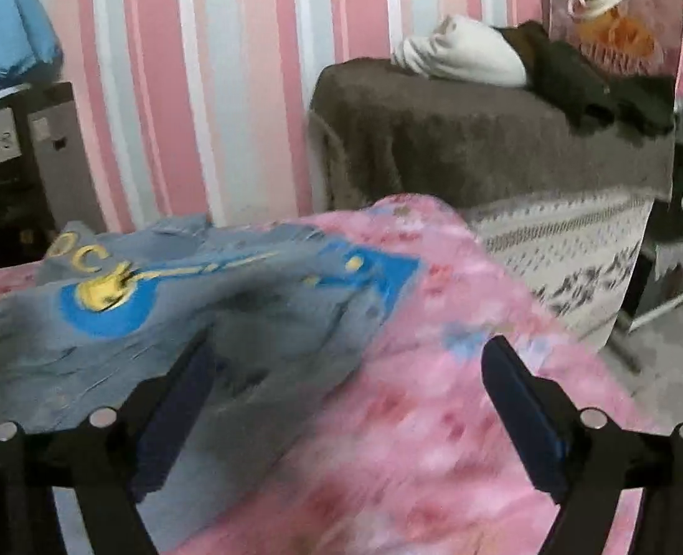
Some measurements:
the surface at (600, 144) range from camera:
572 mm
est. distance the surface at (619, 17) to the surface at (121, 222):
1498 mm
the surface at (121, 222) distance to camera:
978 mm
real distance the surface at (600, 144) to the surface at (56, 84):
1216 mm
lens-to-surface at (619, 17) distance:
617 mm
